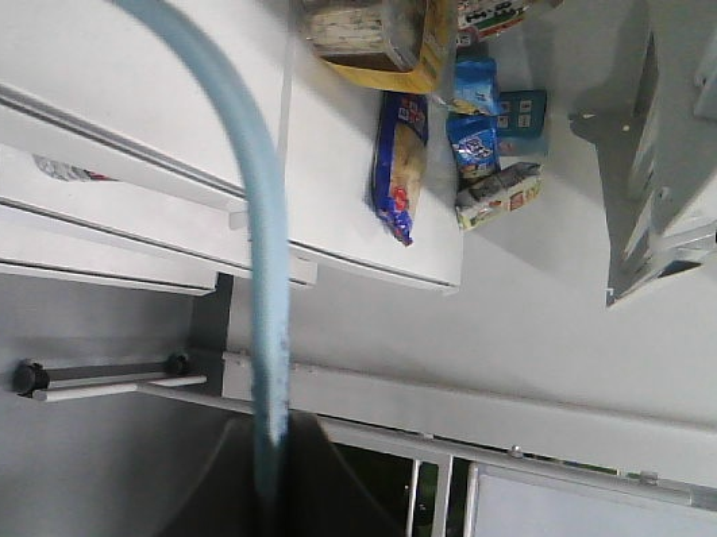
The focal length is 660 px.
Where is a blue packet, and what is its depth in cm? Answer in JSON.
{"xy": [471, 135], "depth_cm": 109.4}
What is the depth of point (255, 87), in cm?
50.0
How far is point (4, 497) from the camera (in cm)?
124.7
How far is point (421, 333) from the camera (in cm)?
151.7
